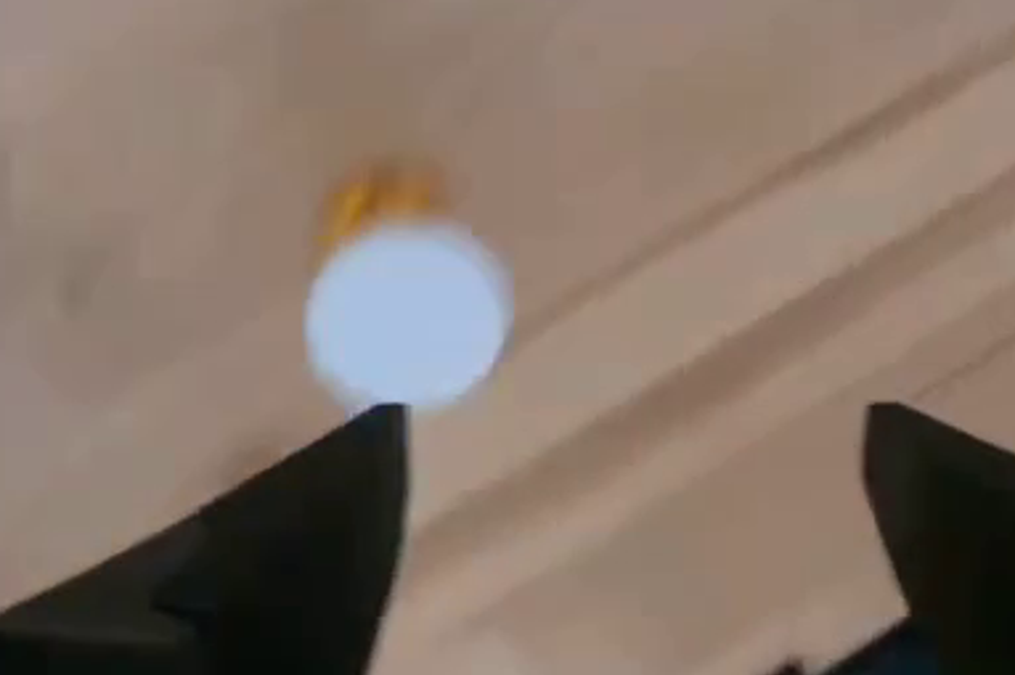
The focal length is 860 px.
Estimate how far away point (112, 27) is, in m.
0.21
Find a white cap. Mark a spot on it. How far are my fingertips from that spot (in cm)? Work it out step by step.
Where the fingertips would meet: pixel (642, 446), depth ≈ 11.0 cm
White cap: pixel (412, 311), depth ≈ 19.7 cm
Forward = object depth - fingertip depth = 19.7 - 11.0 = 8.7 cm
Right of the fingertips ≈ -4.5 cm
Down from the fingertips ≈ -1.6 cm
Total distance = √(forward² + right² + down²) = √(8.7² + (-4.5)² + (-1.6)²) = 9.9 cm
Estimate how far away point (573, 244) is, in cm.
27.6
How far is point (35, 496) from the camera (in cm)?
25.1
